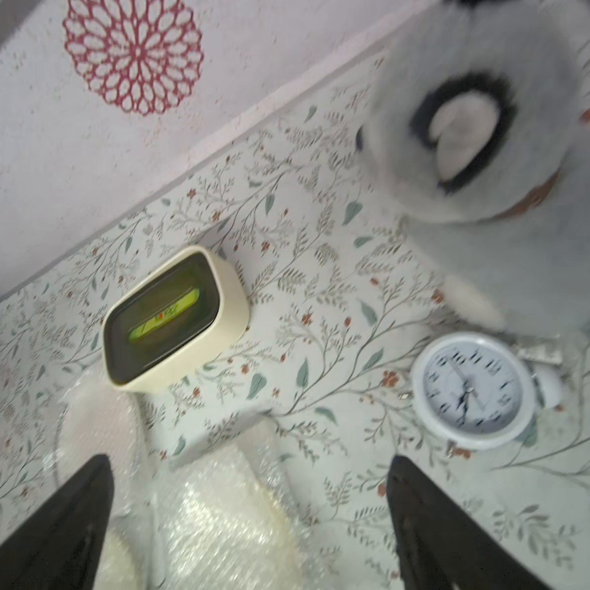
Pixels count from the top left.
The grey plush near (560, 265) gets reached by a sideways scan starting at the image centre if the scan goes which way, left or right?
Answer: right
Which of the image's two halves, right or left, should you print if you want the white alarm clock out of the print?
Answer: left
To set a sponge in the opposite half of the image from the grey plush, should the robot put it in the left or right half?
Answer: left
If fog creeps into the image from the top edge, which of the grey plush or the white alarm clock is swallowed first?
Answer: the grey plush
